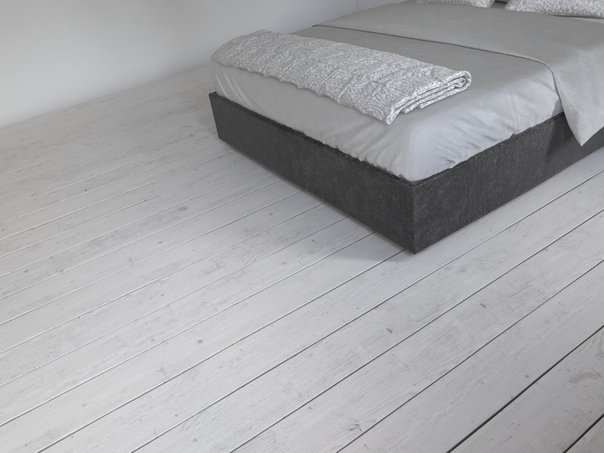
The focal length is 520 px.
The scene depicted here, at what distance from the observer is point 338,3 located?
5343mm

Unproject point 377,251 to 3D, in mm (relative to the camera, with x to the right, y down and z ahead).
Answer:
(292, 104, 2028)

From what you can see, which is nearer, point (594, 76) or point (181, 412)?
point (181, 412)

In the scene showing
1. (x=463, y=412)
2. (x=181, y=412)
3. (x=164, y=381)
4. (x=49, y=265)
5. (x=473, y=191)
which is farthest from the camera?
(x=49, y=265)

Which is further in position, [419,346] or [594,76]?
[594,76]

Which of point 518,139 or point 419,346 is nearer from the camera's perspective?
point 419,346

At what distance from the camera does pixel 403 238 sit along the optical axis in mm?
1933

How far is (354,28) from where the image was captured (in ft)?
9.31

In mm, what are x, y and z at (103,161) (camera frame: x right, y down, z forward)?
(-1201, -383, 3164)

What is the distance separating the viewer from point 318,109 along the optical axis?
6.77ft

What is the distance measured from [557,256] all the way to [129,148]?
2.52 m

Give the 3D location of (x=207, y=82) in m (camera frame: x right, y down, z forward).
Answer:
(-0.77, -1.17, 4.30)

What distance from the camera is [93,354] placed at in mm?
1748

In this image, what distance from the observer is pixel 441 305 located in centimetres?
173

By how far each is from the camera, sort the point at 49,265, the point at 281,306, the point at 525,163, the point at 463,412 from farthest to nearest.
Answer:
1. the point at 49,265
2. the point at 525,163
3. the point at 281,306
4. the point at 463,412

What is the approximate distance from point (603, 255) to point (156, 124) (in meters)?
2.83

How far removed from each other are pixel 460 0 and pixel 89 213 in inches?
89.8

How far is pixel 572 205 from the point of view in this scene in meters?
2.12

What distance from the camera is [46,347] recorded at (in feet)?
5.95

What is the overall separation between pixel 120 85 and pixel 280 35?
2254 millimetres

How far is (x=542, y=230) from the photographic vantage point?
2000mm

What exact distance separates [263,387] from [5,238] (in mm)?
1693

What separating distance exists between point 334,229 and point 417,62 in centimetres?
74
